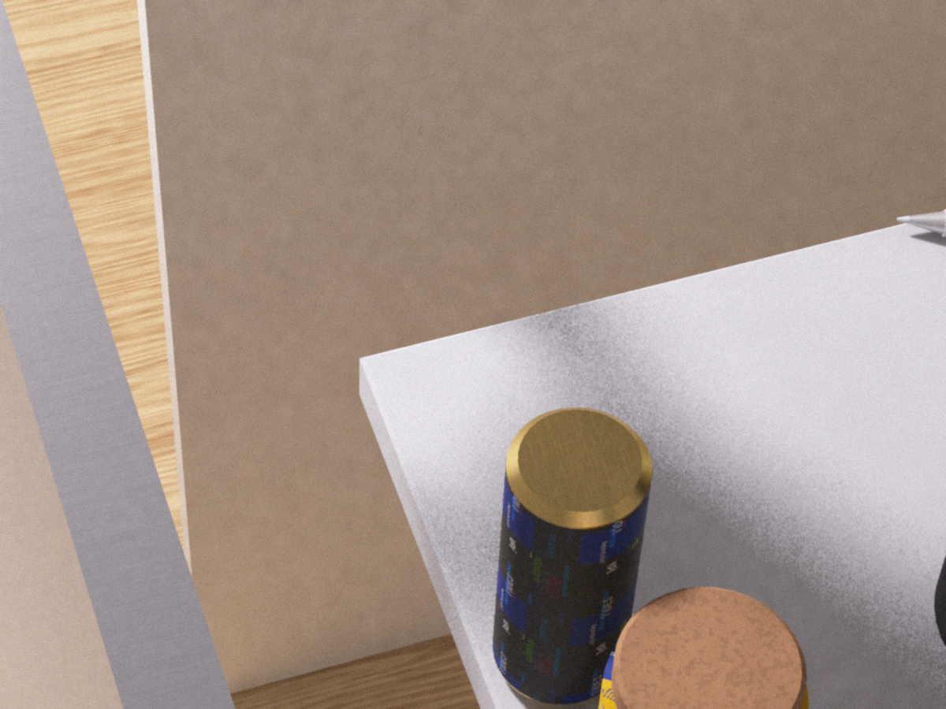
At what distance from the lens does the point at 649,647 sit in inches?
40.15

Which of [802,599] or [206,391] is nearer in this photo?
[802,599]

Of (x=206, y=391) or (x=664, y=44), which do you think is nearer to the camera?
(x=664, y=44)

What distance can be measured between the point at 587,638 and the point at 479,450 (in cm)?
13.9

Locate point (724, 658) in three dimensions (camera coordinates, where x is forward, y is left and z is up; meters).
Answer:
(1.018, -0.089, -0.107)

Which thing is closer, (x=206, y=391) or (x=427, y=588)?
(x=206, y=391)

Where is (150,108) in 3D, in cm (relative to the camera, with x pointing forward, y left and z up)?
(161.3, 18.0, 13.7)

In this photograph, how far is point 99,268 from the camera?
2.36m

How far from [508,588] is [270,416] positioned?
0.79 meters

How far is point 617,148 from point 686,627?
77.2 centimetres

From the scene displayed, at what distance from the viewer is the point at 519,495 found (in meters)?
1.04

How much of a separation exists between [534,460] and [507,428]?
17.3 cm

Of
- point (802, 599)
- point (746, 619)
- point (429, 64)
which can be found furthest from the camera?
point (429, 64)

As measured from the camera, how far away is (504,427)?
1.22 m

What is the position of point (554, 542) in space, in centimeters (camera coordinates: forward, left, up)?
(104.0, -2.9, -6.8)

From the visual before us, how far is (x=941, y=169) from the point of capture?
1895mm

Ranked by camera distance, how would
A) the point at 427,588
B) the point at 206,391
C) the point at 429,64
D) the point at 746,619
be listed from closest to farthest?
1. the point at 746,619
2. the point at 429,64
3. the point at 206,391
4. the point at 427,588

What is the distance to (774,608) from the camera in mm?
1166

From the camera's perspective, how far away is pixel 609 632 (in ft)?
3.60

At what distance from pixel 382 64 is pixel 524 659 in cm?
59.6

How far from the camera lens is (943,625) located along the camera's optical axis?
3.774 feet

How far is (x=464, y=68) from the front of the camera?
166.0 cm

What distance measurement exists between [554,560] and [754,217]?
849mm
